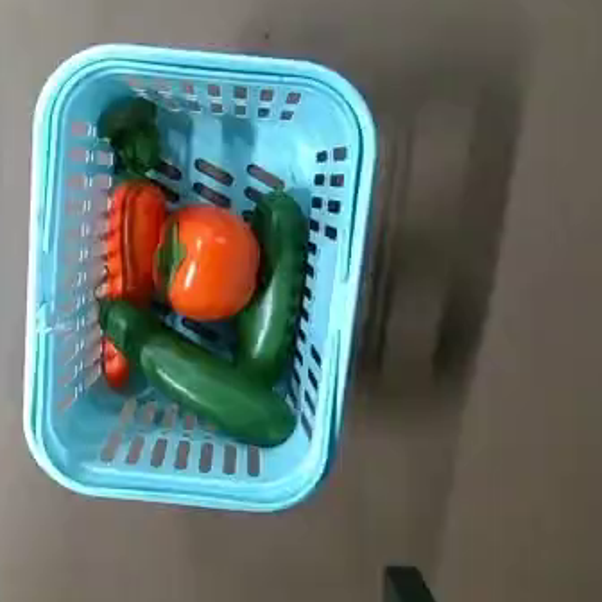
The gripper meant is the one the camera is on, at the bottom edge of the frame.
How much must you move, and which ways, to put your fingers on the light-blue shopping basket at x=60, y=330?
You'd move 104 millimeters to the left, 22 millimeters up and 298 millimeters forward.
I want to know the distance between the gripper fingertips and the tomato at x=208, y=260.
339 millimeters in a straight line.
